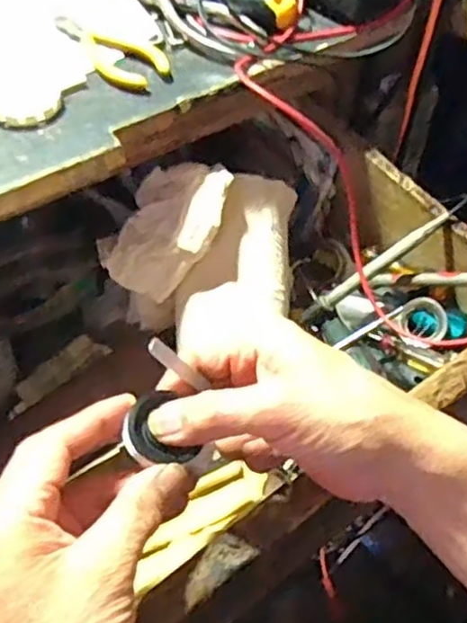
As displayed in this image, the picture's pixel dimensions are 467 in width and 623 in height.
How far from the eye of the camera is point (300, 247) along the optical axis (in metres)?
0.584

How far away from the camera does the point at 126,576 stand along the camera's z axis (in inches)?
11.04

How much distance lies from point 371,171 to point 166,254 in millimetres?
180

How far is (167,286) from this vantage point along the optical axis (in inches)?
17.90

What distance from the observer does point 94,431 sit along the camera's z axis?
0.317 meters

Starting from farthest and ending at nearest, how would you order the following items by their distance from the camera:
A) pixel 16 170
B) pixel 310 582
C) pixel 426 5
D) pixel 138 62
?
pixel 310 582 → pixel 426 5 → pixel 138 62 → pixel 16 170

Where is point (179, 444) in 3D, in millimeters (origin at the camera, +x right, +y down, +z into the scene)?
(-26, 62, 324)

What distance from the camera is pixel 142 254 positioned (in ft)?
1.482

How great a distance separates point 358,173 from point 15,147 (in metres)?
0.266

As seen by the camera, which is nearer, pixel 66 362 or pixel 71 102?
pixel 71 102

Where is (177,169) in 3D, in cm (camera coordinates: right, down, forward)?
(-3.9, -10.1, 46.9)

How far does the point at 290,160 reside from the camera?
1.792 feet

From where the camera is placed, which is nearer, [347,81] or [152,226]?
[152,226]

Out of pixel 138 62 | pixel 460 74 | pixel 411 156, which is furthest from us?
pixel 460 74

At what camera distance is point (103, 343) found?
478 mm

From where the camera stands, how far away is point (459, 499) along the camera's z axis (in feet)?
1.031

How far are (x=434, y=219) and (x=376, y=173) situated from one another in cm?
6.1

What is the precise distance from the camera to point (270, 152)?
22.19 inches

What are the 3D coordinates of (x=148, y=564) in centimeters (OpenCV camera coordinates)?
(-5.0, 14.7, 40.8)

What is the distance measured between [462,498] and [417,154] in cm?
43.4

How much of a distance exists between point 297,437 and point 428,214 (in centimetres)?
25.1

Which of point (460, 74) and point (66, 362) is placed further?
point (460, 74)
